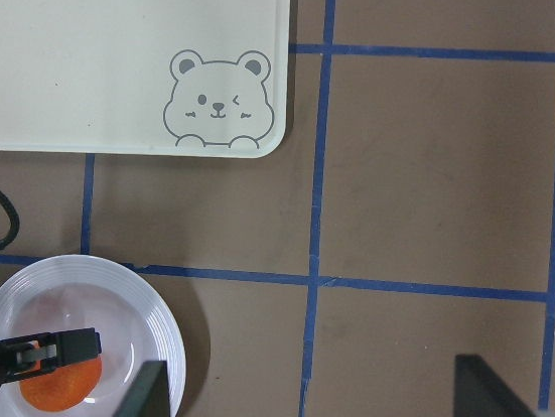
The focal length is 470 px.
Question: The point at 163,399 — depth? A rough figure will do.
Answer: From the viewpoint of this photo, the point at 163,399 is 0.14 m away.

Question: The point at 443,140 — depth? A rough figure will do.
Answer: From the viewpoint of this photo, the point at 443,140 is 0.47 m away.

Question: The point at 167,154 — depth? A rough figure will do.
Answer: From the viewpoint of this photo, the point at 167,154 is 0.49 m away.

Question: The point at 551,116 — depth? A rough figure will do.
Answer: From the viewpoint of this photo, the point at 551,116 is 0.46 m away.

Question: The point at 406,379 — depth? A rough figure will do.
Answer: From the viewpoint of this photo, the point at 406,379 is 0.48 m away.

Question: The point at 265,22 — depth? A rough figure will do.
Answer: From the viewpoint of this photo, the point at 265,22 is 0.48 m away.

